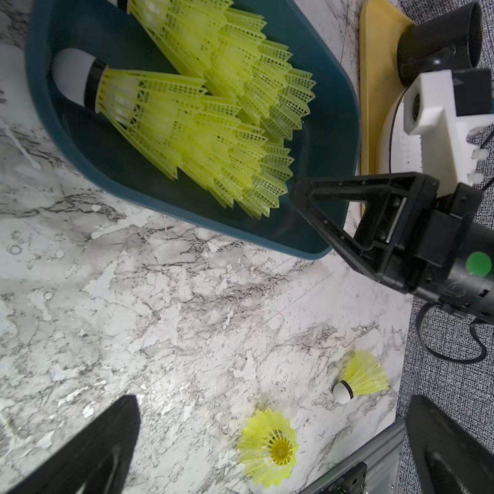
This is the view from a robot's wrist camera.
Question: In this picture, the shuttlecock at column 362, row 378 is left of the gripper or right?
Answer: right

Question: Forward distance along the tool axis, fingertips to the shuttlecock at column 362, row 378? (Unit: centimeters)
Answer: 22.1 centimetres

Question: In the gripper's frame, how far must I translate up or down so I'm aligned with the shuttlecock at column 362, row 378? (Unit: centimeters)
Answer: 24.9 centimetres down

